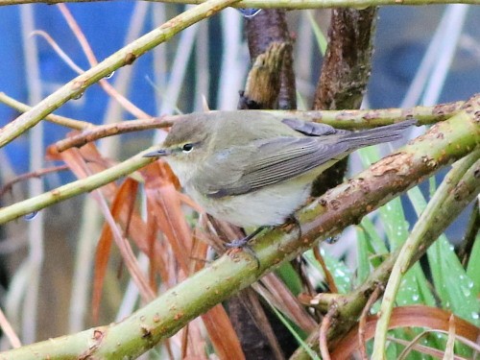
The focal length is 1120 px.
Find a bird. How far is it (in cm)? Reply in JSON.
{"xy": [257, 160], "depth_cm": 44.5}
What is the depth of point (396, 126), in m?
0.388
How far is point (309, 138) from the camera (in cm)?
43.0
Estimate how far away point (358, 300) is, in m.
0.389
